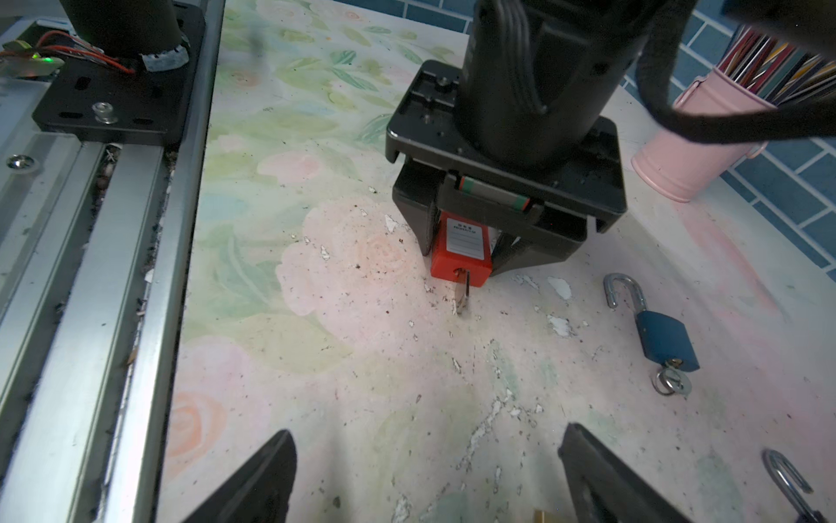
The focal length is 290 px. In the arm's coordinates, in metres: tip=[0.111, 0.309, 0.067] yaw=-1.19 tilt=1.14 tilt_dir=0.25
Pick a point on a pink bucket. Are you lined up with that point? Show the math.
Pink bucket: at (677, 166)
Spot straight below the gripper: (388, 465)
Offset right in the picture ≈ 0.335 m
Offset up in the picture ≈ 0.298 m
Picture right, in the arm's axes = (cos(yaw), sin(yaw)) = (cos(-1.19), sin(-1.19)) = (0.372, -0.928)
Picture up, in the arm's axes = (-sin(yaw), cos(yaw)) = (0.928, 0.372)
Move = offset right × picture right + offset up × picture up = 0.335 × (0.372, -0.928) + 0.298 × (0.928, 0.372) = (0.401, -0.200) m
Goal = tip + move = (0.111, 0.309) + (0.401, -0.200) = (0.512, 0.109) m
Distance to move = √(0.401² + (-0.200)²) = 0.448 m
Lined up (within 0.02 m)? 0.448 ≥ 0.02, so no
